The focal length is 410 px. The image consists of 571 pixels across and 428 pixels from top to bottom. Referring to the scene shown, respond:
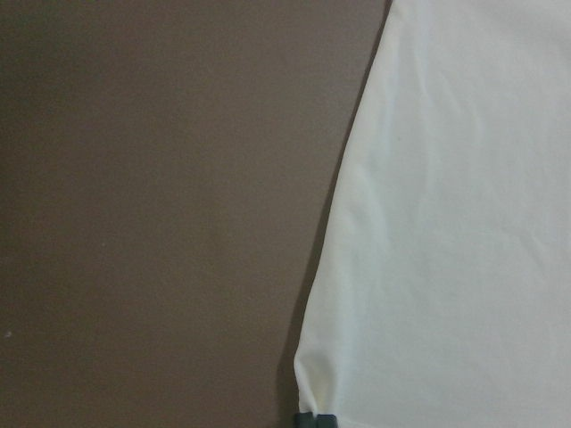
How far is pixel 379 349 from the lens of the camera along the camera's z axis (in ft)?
0.563

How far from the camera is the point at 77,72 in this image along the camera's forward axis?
0.158m

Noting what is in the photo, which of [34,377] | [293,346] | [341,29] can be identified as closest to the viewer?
[34,377]

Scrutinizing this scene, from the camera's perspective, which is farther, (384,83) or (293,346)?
(384,83)

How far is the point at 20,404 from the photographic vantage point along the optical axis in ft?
0.444

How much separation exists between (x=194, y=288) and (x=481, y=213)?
13.6 centimetres

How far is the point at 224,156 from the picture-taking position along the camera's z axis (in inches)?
6.62

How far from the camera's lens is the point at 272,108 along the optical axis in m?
0.178

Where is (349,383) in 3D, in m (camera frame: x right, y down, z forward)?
(0.025, 0.067, 0.166)

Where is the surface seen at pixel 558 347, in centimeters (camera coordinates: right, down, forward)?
(13.0, 6.2, 19.6)

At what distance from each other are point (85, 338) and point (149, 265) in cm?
3.2

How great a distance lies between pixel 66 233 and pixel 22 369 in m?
0.047

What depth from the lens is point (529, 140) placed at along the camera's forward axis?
212 millimetres

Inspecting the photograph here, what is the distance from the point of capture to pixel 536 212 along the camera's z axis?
8.08 inches

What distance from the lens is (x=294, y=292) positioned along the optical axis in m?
0.167

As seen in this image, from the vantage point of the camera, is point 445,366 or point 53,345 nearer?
point 53,345

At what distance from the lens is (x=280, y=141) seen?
0.578ft

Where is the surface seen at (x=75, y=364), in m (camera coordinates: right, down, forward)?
(-0.072, 0.051, 0.141)

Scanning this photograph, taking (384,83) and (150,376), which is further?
(384,83)

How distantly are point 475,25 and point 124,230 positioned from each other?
20.1 cm

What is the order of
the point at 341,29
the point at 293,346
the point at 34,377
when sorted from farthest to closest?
the point at 341,29, the point at 293,346, the point at 34,377

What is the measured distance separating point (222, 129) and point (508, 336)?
0.519 feet
